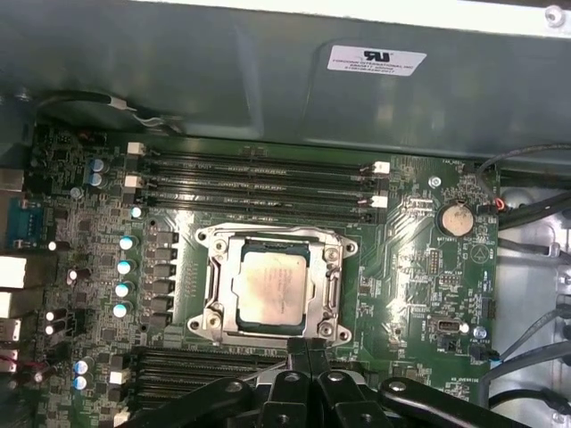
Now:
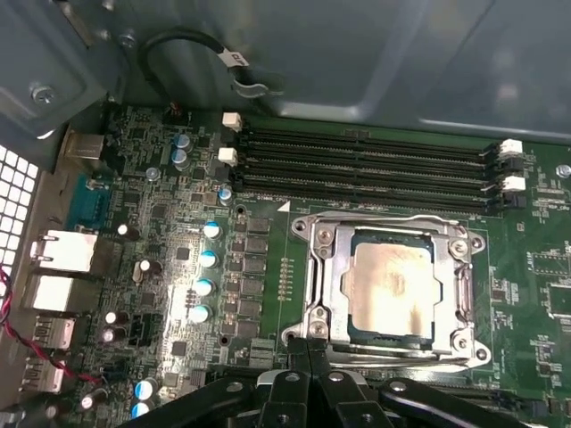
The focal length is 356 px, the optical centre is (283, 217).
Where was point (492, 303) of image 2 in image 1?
[359, 296]
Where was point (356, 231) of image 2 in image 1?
[246, 241]
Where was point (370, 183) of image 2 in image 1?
[262, 197]
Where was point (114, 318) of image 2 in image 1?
[53, 317]
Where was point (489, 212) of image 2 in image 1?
[363, 221]
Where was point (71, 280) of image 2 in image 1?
[11, 294]
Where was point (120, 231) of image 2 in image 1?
[51, 247]
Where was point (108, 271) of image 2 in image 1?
[46, 277]
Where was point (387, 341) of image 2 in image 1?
[267, 329]
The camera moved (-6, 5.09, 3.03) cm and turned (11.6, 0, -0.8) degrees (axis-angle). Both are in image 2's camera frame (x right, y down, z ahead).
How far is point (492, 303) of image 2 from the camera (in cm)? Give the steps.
Match in image 1: (359, 296)
Lens distortion: small
Without the rotation = (359, 296) rotated by (-11.6, 0, 0.8) degrees = (363, 378)
Parallax in x = 363 - 492 = -129 px
Pixels from centre = 363 - 283 = 80 px
Depth = (focal length * move right - pixels from centre * move ahead) / parallax = (356 * (-6) - 80 * 3.03) / (-129) = (-2136 - 242.4) / (-129) = -2378.4 / (-129) = 18.4 cm
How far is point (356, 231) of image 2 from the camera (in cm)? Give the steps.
Match in image 1: (246, 241)
Lens distortion: small
Without the rotation = (246, 241) rotated by (-11.6, 0, 0.8) degrees = (244, 315)
Parallax in x = 244 - 356 = -112 px
Pixels from centre = 244 - 283 = -39 px
Depth = (focal length * move right - pixels from centre * move ahead) / parallax = (356 * (-6) - (-39) * 3.03) / (-112) = (-2136 - (-118.17)) / (-112) = -2017.83 / (-112) = 18.0 cm
